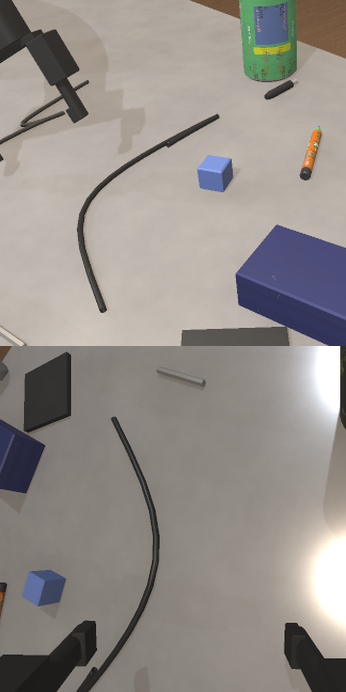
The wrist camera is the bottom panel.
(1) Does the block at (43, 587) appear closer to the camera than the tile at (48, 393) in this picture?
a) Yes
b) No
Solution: a)
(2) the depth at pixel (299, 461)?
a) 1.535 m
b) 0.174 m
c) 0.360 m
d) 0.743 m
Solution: b)
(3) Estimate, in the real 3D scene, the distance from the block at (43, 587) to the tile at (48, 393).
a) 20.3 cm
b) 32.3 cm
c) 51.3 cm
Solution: a)
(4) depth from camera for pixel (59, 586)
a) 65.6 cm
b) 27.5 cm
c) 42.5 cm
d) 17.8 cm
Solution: b)
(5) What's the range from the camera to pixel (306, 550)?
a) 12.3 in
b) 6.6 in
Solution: b)
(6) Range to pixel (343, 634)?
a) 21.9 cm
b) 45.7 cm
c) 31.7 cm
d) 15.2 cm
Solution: d)
